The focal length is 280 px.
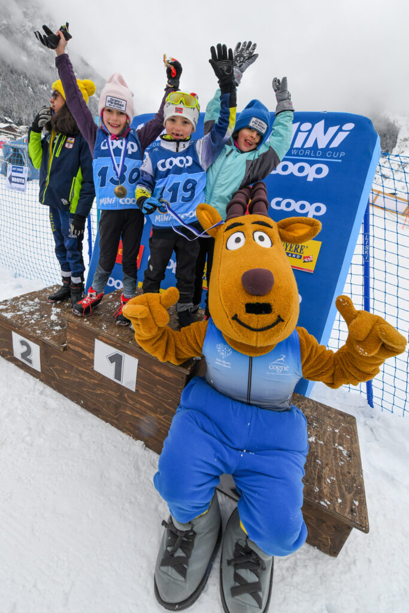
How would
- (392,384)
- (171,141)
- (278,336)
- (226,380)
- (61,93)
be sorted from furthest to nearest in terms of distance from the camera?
(392,384) > (61,93) > (171,141) > (226,380) > (278,336)

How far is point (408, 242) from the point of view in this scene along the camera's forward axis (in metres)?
7.98

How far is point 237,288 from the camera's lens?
3.39 feet

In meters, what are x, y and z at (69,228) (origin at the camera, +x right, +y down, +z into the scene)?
(-1.06, -0.61, 2.20)

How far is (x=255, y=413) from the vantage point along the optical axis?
1202 mm

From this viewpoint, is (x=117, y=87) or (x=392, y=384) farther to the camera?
(x=392, y=384)

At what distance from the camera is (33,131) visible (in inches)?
84.7

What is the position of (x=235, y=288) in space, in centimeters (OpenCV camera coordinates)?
(12, -7, 104)

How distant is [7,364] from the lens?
7.30ft

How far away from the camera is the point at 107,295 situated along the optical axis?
7.32 feet

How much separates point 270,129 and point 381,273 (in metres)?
4.43

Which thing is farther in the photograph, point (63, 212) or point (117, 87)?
point (63, 212)

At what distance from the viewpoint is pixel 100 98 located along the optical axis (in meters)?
1.67

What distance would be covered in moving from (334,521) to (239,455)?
59 centimetres

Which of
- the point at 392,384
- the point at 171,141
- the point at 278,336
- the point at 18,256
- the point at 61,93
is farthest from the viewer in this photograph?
the point at 18,256

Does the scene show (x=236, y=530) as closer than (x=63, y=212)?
Yes

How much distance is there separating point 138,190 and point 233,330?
1.01 m

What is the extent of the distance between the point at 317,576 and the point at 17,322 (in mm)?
2350

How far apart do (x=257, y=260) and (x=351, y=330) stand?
45 centimetres

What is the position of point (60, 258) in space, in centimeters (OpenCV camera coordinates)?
(-128, -43, 248)

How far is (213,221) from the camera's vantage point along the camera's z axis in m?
1.30

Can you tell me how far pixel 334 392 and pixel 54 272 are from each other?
3971 millimetres

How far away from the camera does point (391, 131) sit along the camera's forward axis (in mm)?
50969
